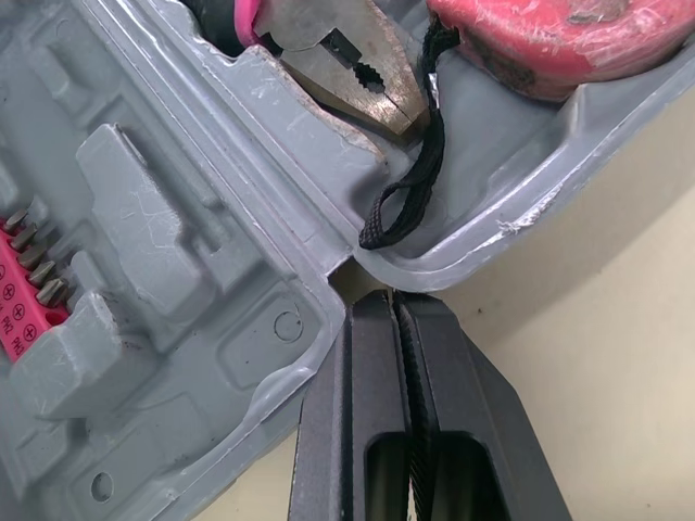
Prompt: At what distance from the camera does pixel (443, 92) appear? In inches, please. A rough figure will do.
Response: 4 in

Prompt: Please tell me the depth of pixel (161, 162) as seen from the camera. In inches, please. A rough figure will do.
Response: 5 in

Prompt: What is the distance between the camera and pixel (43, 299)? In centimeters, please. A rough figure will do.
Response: 12 cm

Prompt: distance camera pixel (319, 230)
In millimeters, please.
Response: 97 mm

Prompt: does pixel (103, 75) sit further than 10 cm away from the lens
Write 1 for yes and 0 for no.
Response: 1

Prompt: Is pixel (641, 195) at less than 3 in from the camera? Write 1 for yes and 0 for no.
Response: 0

